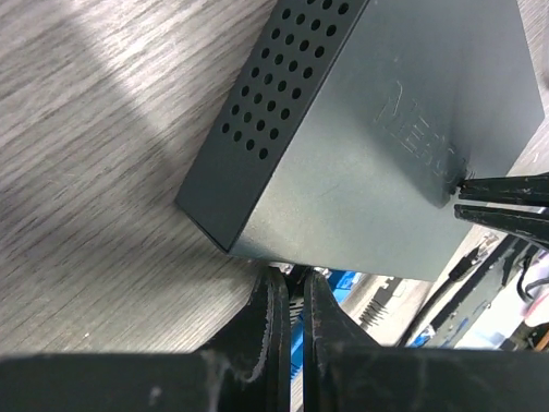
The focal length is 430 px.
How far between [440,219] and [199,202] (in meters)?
0.113

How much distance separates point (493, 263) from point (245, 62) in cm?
39.4

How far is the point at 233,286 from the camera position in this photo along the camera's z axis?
14.9 cm

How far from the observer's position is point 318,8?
9.6 cm

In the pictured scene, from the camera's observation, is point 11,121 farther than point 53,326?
No

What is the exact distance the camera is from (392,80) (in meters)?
0.107

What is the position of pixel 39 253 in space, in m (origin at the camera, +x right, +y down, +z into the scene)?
(-0.051, 0.010, 0.097)

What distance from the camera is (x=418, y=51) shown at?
0.108 metres

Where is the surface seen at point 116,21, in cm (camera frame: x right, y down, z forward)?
(-3.0, -3.5, 8.4)

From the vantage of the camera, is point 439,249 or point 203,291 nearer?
point 203,291

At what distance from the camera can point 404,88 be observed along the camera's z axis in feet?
0.370

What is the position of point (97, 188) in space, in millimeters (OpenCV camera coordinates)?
(-39, -4, 98)

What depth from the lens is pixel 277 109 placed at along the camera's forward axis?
0.322ft

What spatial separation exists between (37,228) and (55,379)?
7.0 centimetres

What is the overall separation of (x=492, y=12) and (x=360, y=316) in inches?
6.46

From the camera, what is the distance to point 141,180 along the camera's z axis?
104 mm

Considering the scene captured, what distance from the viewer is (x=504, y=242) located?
42.3 centimetres

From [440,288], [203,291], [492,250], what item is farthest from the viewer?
[492,250]

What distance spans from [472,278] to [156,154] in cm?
37.6

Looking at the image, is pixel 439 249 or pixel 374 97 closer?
pixel 374 97

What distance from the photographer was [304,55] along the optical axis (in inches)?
3.78

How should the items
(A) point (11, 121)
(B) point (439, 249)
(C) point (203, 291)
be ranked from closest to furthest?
1. (A) point (11, 121)
2. (C) point (203, 291)
3. (B) point (439, 249)

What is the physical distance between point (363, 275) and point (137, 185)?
0.463 feet
